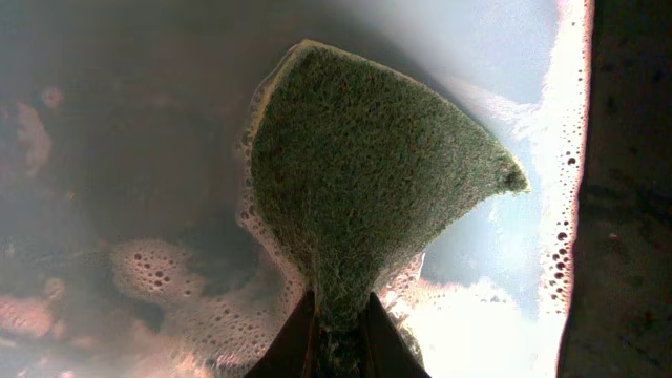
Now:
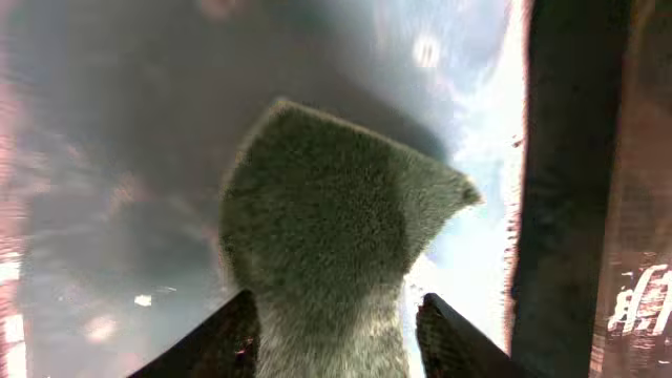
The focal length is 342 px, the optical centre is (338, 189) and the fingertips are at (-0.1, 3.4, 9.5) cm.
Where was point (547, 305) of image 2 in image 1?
[615, 340]
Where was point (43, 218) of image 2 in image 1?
out of view
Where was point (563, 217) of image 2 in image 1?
[631, 234]
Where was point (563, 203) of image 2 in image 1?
[632, 217]
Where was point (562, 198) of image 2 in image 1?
[631, 211]
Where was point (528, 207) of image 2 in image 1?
[584, 219]
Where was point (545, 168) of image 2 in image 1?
[610, 172]
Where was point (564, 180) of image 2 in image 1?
[634, 187]
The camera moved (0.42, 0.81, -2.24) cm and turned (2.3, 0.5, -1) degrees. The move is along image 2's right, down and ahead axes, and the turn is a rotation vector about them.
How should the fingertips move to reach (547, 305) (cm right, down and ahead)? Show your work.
Same point in image 1: (615, 340)
Lens distortion: small
Corrected for the turn = (615, 340) rotated by (-2.3, -0.5, 1) degrees = (612, 360)
Shift in x = 612 − 547 = 65 px
Pixels from centre = 612 − 338 = 274 px
Depth = (focal length × move right − pixels from centre × move ahead) ÷ shift = (342 × 0.42 − 274 × (-2.24)) ÷ 65 = (143.64 − (-613.76)) ÷ 65 = 757.4 ÷ 65 = 11.7 cm
Right of the camera = (x − centre x) × depth ÷ focal length = (547 − 338) × 11.7 ÷ 342 = 7.1 cm
Down from the camera = (y − centre y) × depth ÷ focal length = (305 − 189) × 11.7 ÷ 342 = 4.0 cm
From the fingertips = (right, down, depth) − fingertips = (7.1, 4.0, 11.7) − (-0.1, 3.4, 9.5) = (7.2, 0.6, 2.2) cm
Between the fingers? no
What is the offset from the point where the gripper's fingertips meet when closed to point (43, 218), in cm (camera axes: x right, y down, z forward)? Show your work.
Same point in image 1: out of view, so can't triangulate
Depth ≈ 10.3 cm
Right of the camera = (x − centre x) × depth ÷ focal length = (43 − 338) × 10.3 ÷ 342 = -8.9 cm
Down from the camera = (y − centre y) × depth ÷ focal length = (218 − 189) × 10.3 ÷ 342 = 0.9 cm
From the fingertips = (right, down, depth) − fingertips = (-8.9, 0.9, 10.3) − (-0.1, 3.4, 9.5) = (-8.8, -2.5, 0.8) cm
Between the fingers? no
